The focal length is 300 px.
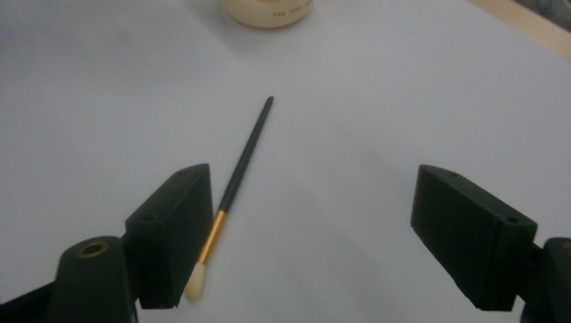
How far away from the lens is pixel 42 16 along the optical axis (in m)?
0.28

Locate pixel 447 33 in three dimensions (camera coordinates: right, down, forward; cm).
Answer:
(17.3, -13.7, 31.1)

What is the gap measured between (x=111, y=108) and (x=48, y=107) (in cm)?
4.8

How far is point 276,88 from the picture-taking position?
0.26 m

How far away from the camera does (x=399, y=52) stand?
0.29m

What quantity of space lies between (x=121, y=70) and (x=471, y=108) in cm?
31.2

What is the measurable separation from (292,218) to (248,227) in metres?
0.03

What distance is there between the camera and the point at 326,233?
0.659 feet

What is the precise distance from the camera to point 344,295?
0.18 m

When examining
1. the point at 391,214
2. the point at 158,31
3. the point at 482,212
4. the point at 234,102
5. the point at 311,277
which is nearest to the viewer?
the point at 482,212

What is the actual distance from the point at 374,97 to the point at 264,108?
98 millimetres

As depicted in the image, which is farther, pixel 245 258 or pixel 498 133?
pixel 498 133

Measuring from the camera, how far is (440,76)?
0.919 feet

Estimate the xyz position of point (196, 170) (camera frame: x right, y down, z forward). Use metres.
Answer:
(-0.027, 0.003, 0.091)

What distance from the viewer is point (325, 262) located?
192mm

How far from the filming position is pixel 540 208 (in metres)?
0.22

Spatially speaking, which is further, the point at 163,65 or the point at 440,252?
the point at 163,65

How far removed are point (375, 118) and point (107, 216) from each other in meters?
0.22

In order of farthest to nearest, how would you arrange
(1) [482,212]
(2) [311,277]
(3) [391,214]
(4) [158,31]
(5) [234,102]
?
1. (4) [158,31]
2. (5) [234,102]
3. (3) [391,214]
4. (2) [311,277]
5. (1) [482,212]

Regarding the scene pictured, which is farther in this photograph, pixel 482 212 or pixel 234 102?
pixel 234 102

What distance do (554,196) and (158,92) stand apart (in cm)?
32.7

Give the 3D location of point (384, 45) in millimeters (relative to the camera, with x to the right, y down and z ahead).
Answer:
(100, -117, 295)

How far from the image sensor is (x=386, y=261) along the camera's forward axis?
0.20 meters
